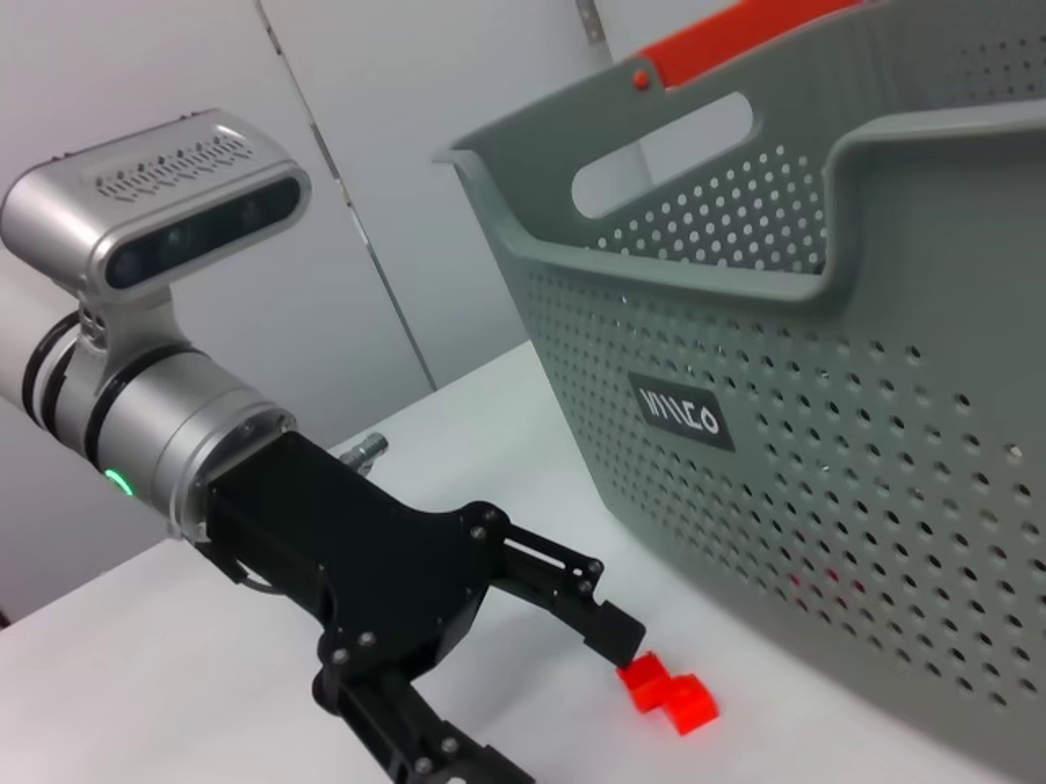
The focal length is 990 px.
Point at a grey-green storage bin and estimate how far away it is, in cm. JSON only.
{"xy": [819, 433], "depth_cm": 26.3}
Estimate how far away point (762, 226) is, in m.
0.516
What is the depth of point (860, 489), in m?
0.260
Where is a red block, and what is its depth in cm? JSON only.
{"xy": [692, 706], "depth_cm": 34.8}
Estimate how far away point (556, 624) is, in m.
0.431
